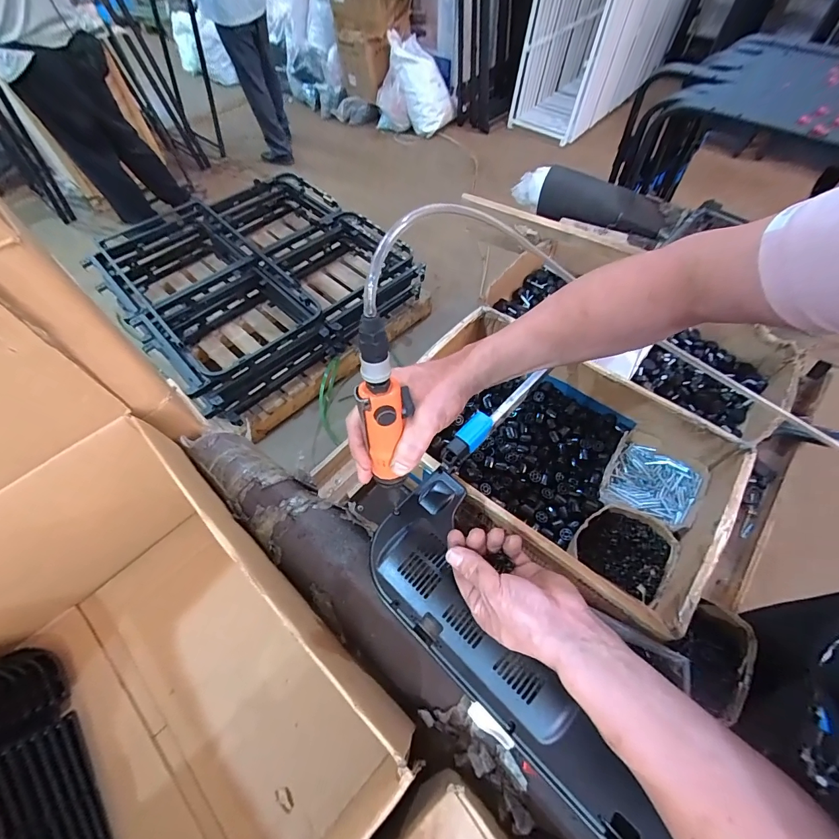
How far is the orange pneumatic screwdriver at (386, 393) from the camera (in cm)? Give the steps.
Edge pixels: (363, 316), (401, 481)
Actual span parallel to the image plane ≈ 15.5 cm
Apparent span = sqrt((401 - 363)^2 + (481 - 316)^2) = 169 px
Focal length ≈ 400 px
Distance from the camera = focal length * actual span / apparent span = 400 * 15.5 / 169 = 36.7 cm
